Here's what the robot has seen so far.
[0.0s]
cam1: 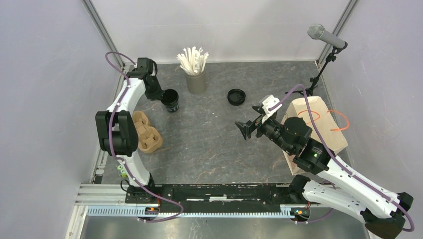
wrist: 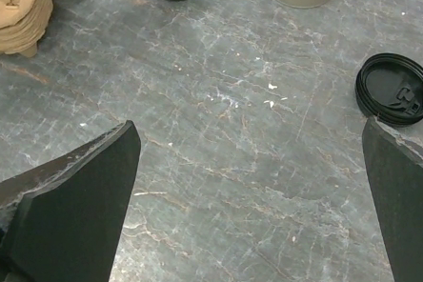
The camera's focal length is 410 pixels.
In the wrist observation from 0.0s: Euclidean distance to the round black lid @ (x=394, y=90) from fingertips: 38 centimeters.
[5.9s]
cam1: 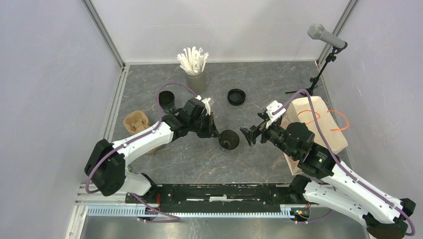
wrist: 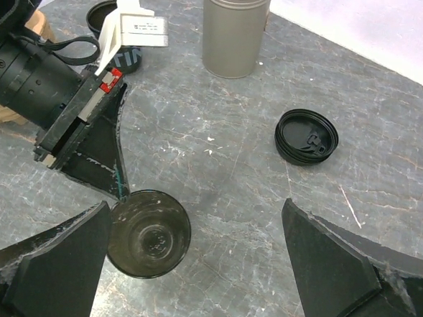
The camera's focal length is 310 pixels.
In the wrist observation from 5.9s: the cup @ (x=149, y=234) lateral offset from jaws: Left: 5 centimeters.
